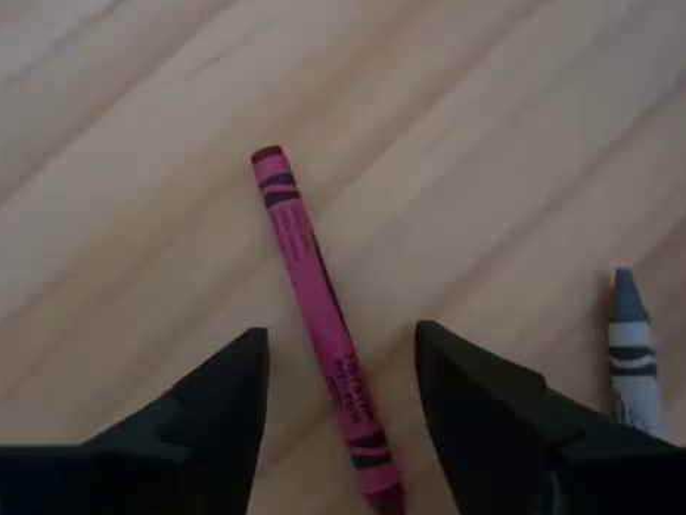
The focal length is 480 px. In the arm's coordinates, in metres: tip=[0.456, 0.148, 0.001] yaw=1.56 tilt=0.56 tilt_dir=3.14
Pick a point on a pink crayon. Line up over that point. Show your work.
Pink crayon: pixel (379, 475)
Going straight down, the gripper lands at: (350, 352)
Error right in the image ≈ 0.005 m
Error up in the image ≈ -0.026 m
Image right, in the arm's axes = (cos(yaw), sin(yaw)) = (cos(1.56), sin(1.56)) = (0.011, 1.000)
Image up, in the arm's axes = (-sin(yaw), cos(yaw)) = (-1.000, 0.011)
Move = error right × image right + error up × image up = 0.005 × (0.011, 1.000) + (-0.026) × (-1.000, 0.011) = (0.026, 0.005) m
New position = tip + move = (0.456, 0.148) + (0.026, 0.005) = (0.482, 0.153) m
Distance to move = √(0.026² + 0.005²) = 0.026 m
Lined up already (within 0.02 m)? 0.026 ≥ 0.02, so no
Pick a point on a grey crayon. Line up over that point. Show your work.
Grey crayon: pixel (635, 381)
Going straight down, the gripper lands at: (350, 352)
Error right in the image ≈ 0.060 m
Error up in the image ≈ -0.006 m
Image right, in the arm's axes = (cos(yaw), sin(yaw)) = (cos(1.56), sin(1.56)) = (0.011, 1.000)
Image up, in the arm's axes = (-sin(yaw), cos(yaw)) = (-1.000, 0.011)
Move = error right × image right + error up × image up = 0.060 × (0.011, 1.000) + (-0.006) × (-1.000, 0.011) = (0.007, 0.060) m
New position = tip + move = (0.456, 0.148) + (0.007, 0.060) = (0.463, 0.208) m
Distance to move = √(0.007² + 0.060²) = 0.060 m
Lined up already (within 0.02 m)? 0.060 ≥ 0.02, so no
